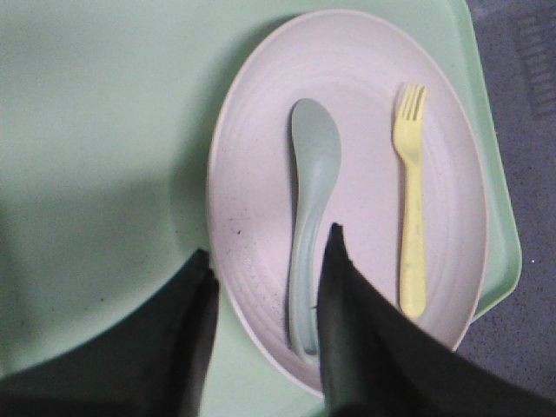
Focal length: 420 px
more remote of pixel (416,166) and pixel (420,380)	pixel (416,166)
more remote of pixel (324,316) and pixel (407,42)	pixel (407,42)
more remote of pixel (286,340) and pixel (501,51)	pixel (501,51)
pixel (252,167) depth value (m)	0.227
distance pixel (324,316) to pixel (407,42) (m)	0.225
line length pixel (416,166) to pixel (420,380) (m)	0.256
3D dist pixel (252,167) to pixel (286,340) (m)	0.092
